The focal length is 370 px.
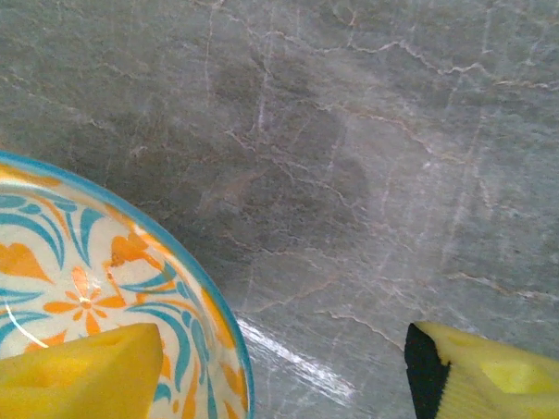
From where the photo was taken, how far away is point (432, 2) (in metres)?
0.11

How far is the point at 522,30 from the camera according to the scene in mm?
116

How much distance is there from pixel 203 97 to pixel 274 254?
6.1 cm

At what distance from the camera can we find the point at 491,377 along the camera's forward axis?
0.07 m

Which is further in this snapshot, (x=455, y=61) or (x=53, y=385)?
(x=455, y=61)

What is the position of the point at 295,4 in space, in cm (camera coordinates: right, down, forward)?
(0.5, -6.3, 11.1)

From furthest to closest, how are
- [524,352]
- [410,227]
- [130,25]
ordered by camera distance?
[410,227]
[130,25]
[524,352]

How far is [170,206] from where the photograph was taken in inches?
5.04

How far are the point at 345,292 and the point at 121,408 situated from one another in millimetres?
88

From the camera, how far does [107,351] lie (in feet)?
0.25

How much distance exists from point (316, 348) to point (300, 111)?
9.3 centimetres

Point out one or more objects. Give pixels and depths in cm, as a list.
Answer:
- bowl [83, 290]: 11.9 cm

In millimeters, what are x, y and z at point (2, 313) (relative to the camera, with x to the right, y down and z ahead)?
(-92, 34, 118)

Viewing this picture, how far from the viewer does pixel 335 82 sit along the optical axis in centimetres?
11.8

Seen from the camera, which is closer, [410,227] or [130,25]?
[130,25]

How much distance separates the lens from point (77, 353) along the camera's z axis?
0.07m

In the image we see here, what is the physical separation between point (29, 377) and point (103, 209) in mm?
48

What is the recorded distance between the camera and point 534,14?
0.378 ft
